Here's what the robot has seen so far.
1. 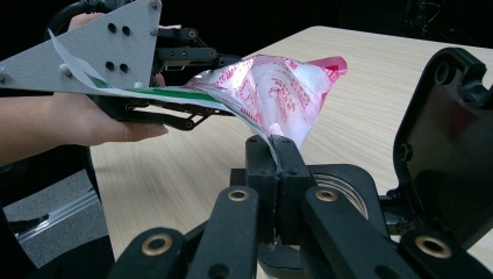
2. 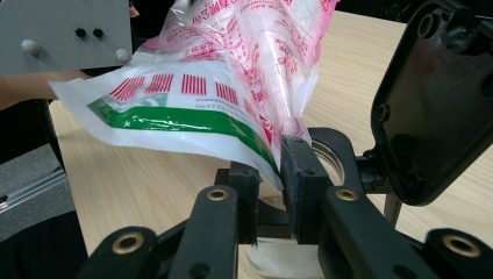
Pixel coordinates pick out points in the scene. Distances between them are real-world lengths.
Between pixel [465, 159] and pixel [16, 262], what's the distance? 43.1 cm
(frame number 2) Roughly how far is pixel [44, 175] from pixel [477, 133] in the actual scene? 157.3 cm
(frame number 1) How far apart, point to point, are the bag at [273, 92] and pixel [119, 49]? 9.1 cm
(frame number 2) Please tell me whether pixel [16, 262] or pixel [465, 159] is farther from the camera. pixel [16, 262]
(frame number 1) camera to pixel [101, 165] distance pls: 37.5 cm
